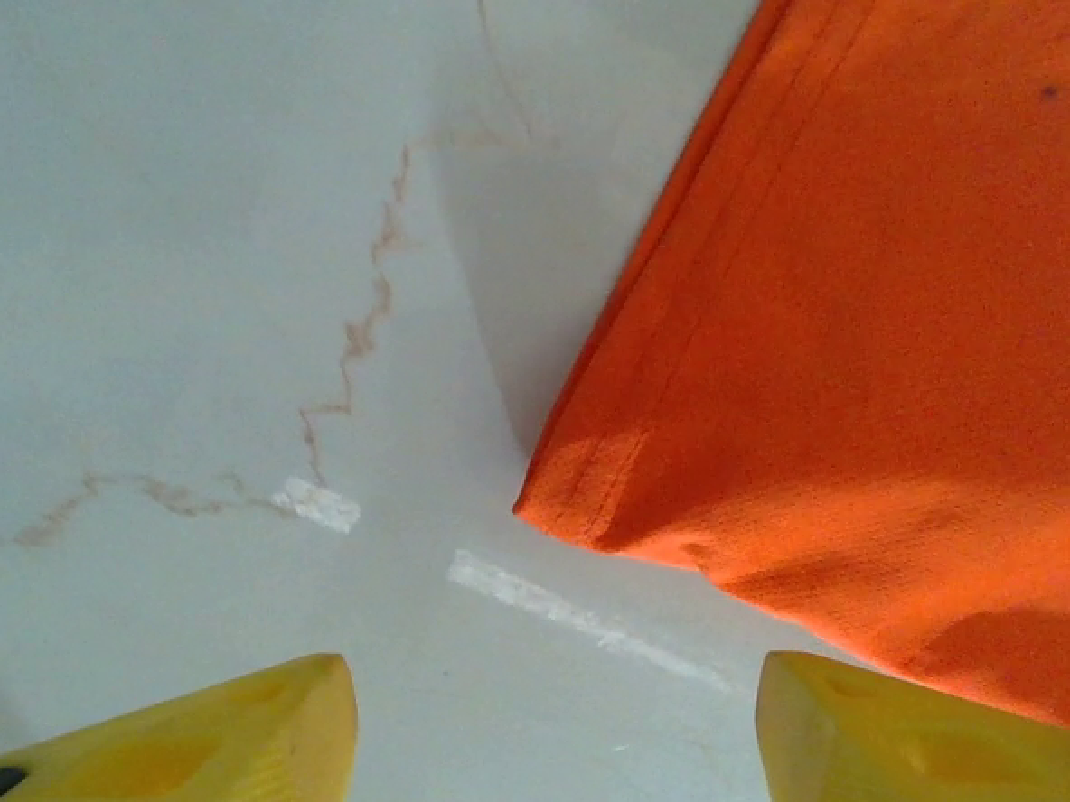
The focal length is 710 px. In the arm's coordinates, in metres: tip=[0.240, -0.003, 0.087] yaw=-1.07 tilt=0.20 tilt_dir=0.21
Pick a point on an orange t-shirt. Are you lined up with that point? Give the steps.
Orange t-shirt: at (841, 400)
Going straight down, the gripper lands at: (537, 522)
Offset right in the picture ≈ 0.064 m
Offset up in the picture ≈ 0.024 m
Picture right, in the arm's axes = (cos(yaw), sin(yaw)) = (cos(-1.07), sin(-1.07)) = (0.480, -0.877)
Picture up, in the arm's axes = (-sin(yaw), cos(yaw)) = (0.877, 0.480)
Move = offset right × picture right + offset up × picture up = 0.064 × (0.480, -0.877) + 0.024 × (0.877, 0.480) = (0.052, -0.045) m
New position = tip + move = (0.240, -0.003) + (0.052, -0.045) = (0.292, -0.048) m
Distance to move = √(0.052² + (-0.045)²) = 0.069 m
Lined up (within 0.02 m)? 0.069 ≥ 0.02, so no
